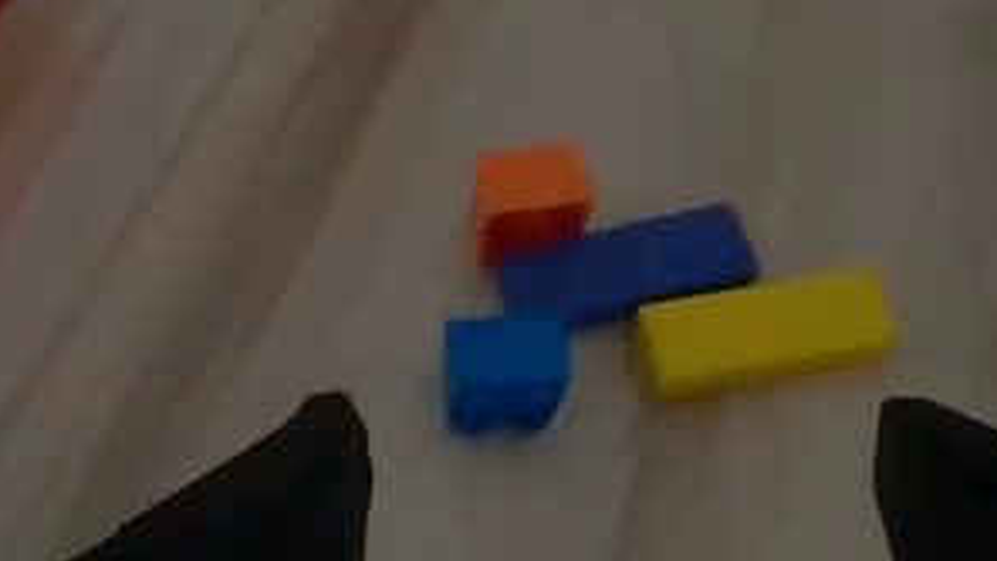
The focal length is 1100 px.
**If a line-scan sensor read this frame column by column starting from the left edge, which would it capture first, the small blue cube seen at x=505, y=363 or the yellow bar seen at x=765, y=332?
A: the yellow bar
B: the small blue cube**
B

**Does a push to the left in the image carry the yellow bar seen at x=765, y=332 toward or away from the small blue cube seen at x=505, y=363?
A: away from
B: toward**
B

